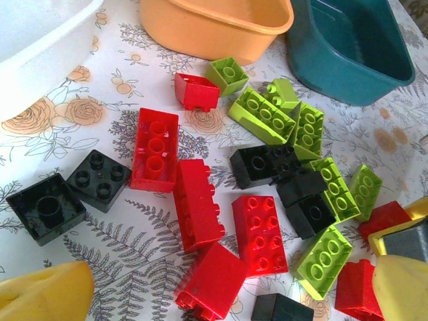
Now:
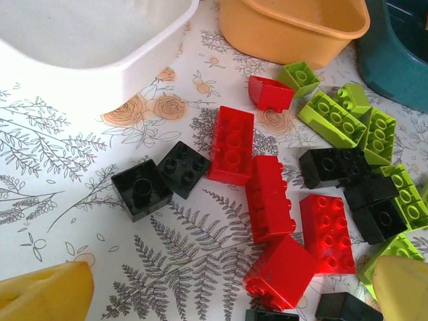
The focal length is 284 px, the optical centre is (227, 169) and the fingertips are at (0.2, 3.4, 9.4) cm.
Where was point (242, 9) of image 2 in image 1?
[161, 2]
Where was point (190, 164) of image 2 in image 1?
[107, 174]
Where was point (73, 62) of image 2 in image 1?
out of view
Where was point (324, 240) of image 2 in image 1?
[255, 242]
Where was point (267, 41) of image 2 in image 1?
[191, 36]
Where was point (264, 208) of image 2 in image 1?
[190, 215]
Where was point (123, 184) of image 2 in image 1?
[27, 203]
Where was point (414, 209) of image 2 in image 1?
[342, 200]
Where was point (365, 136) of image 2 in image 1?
[294, 132]
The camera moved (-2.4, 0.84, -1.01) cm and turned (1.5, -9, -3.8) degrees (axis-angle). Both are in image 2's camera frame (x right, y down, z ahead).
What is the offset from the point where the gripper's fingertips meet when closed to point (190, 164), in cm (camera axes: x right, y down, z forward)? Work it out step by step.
In image 1: (107, 174)
Lens distortion: small
With the camera's turn undone = (107, 174) rotated by (-1.5, 9, 3.8) degrees = (156, 175)
Parallax in x = 156 - 190 = -34 px
Pixels from centre = 156 - 227 = -71 px
Depth = (focal length * move right - pixels from centre * move ahead) / parallax = (284 * (-2.4) - (-71) * (-1.01)) / (-34) = (-681.6 - 71.71) / (-34) = -753.31 / (-34) = 22.2 cm
Right of the camera = (x - centre x) * depth / focal length = (190 - 227) * 22.2 / 284 = -2.9 cm
Down from the camera = (y - centre y) * depth / focal length = (164 - 169) * 22.2 / 284 = -0.4 cm
From the fingertips = (right, down, depth) - fingertips = (-2.9, -0.4, 22.2) - (0.2, 3.4, 9.4) = (-3.1, -3.8, 12.8) cm
Is that point where the fingertips would close? no
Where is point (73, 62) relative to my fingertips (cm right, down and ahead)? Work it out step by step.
In image 1: out of view, so can't triangulate
Estimated depth: about 24.6 cm
Right of the camera: about -13.5 cm
Down from the camera: about -9.4 cm
From the fingertips = (right, down, depth) - fingertips = (-13.5, -9.4, 24.6) - (0.2, 3.4, 9.4) = (-13.7, -12.8, 15.2) cm
Is that point where the fingertips would close? no
